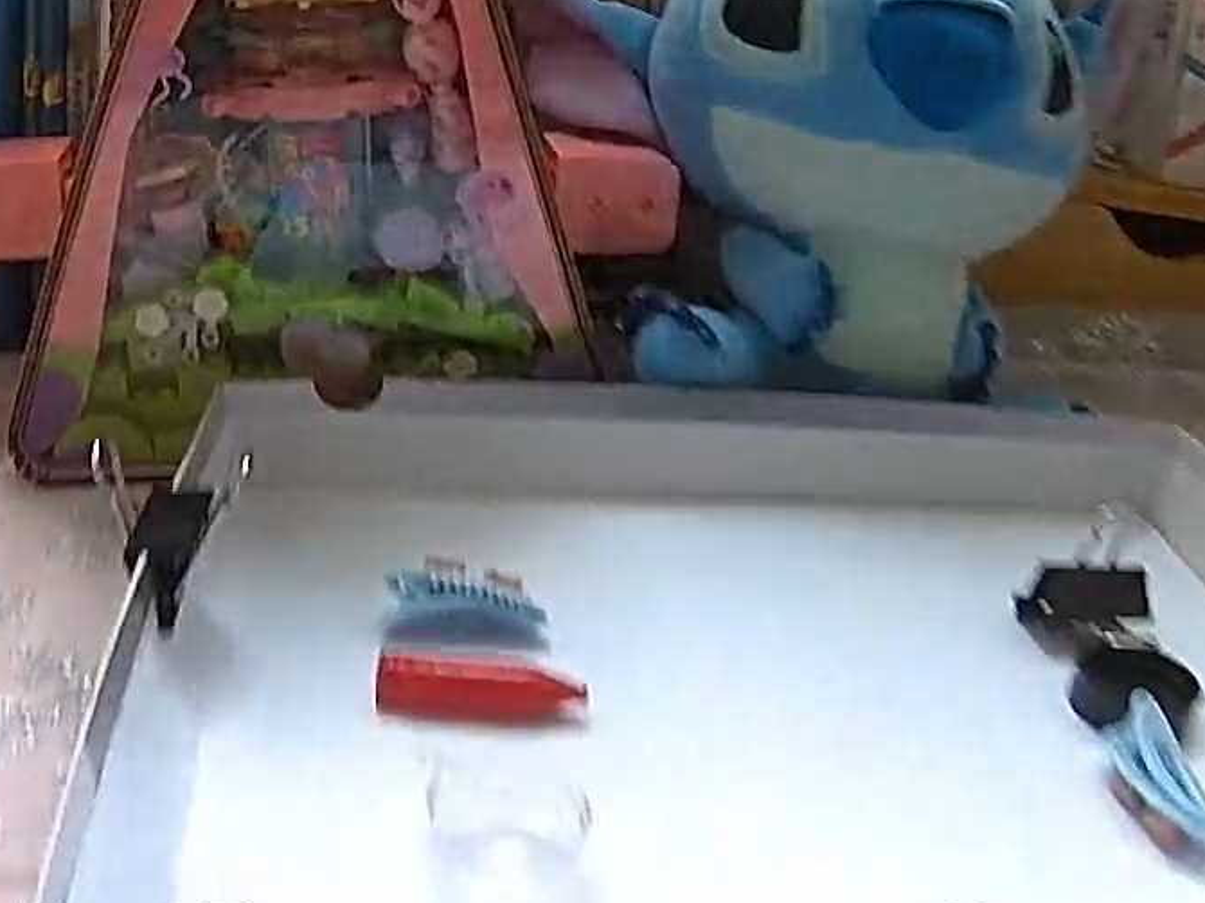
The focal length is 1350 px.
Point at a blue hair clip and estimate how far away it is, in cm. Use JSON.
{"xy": [448, 607], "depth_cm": 31.4}
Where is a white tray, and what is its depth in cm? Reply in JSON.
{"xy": [828, 745], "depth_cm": 29.7}
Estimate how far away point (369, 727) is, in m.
0.284
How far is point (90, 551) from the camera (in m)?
0.342
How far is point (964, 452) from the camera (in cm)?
40.2
